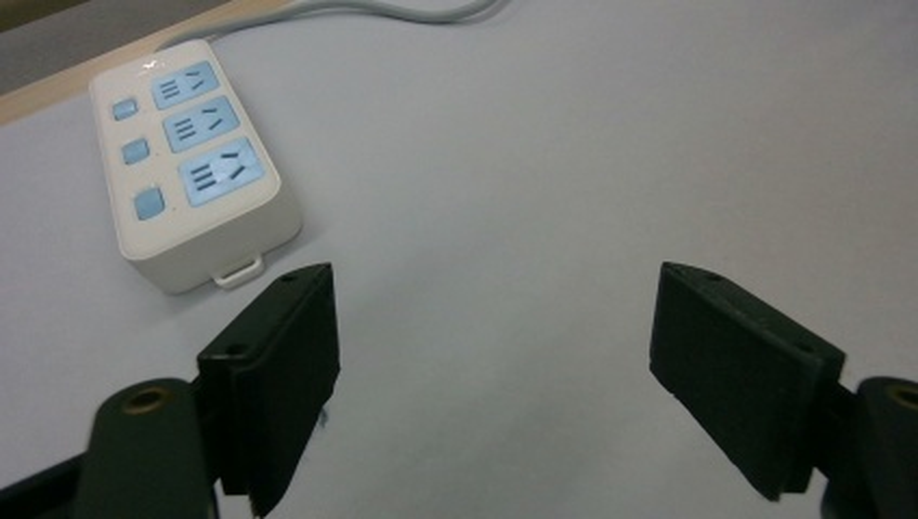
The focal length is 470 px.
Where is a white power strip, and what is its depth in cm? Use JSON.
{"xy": [204, 210], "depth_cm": 19.7}
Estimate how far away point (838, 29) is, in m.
0.30
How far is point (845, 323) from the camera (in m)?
0.18
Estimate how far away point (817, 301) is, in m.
0.18
